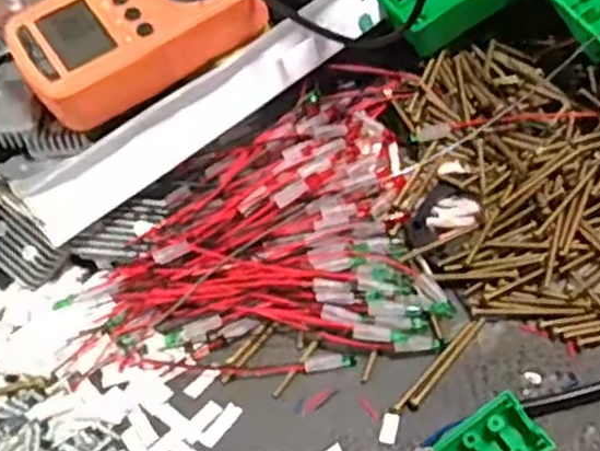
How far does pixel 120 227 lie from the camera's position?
434 mm

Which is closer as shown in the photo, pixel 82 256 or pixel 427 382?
pixel 427 382

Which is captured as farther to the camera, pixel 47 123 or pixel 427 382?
pixel 47 123

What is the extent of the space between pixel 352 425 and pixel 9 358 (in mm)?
175

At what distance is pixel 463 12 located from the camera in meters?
0.456

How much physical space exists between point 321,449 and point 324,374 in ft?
0.121

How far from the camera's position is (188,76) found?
442 millimetres

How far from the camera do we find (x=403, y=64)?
47.3cm

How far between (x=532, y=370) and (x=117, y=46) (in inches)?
10.48

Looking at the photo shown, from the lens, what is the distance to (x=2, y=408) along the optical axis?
405mm

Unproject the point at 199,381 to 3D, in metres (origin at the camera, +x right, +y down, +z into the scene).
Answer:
(-0.048, 0.077, 0.398)

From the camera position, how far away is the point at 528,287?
396 millimetres

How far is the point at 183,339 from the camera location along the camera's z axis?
0.408 metres

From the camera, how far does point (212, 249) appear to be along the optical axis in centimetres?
41.9

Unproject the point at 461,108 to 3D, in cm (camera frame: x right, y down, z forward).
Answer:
(9.2, -6.7, 44.8)

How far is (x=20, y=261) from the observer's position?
0.433 metres

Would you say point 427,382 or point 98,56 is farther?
point 98,56

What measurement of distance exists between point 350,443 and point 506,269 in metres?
0.118

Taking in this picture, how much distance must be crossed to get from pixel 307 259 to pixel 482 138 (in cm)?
11.9

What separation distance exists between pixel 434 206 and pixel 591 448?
0.499 ft

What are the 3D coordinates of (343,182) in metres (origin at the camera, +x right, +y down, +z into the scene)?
(0.024, -0.023, 0.429)
